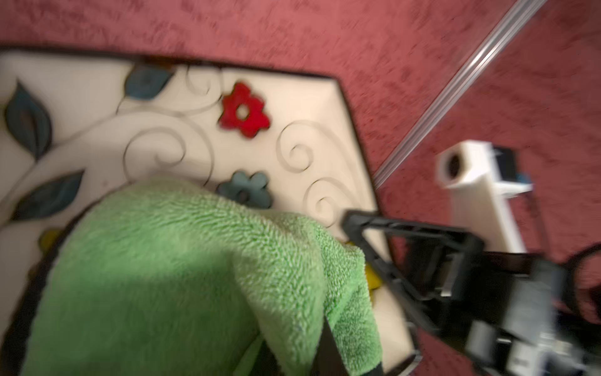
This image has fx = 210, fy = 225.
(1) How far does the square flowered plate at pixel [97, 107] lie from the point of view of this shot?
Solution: 0.120 metres.
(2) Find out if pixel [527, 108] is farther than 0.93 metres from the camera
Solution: No.
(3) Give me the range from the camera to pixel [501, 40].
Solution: 0.509 metres.
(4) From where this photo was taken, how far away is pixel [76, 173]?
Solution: 0.112 metres.
